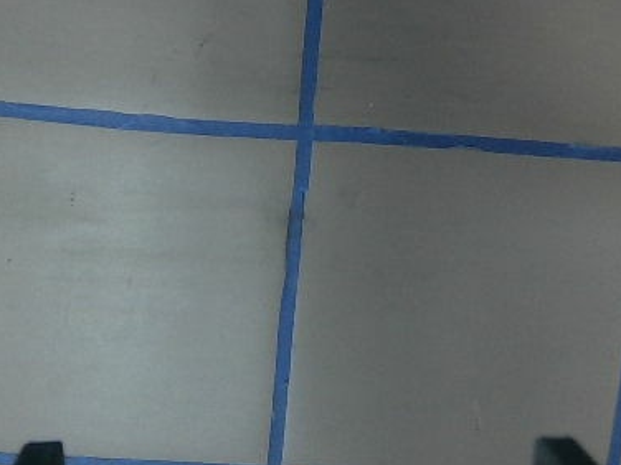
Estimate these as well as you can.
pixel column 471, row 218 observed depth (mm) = 522
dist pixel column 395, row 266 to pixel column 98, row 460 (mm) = 242
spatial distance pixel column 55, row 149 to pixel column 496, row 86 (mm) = 288
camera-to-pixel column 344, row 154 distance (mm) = 501
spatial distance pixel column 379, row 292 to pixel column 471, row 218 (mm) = 79
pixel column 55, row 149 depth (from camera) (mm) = 474
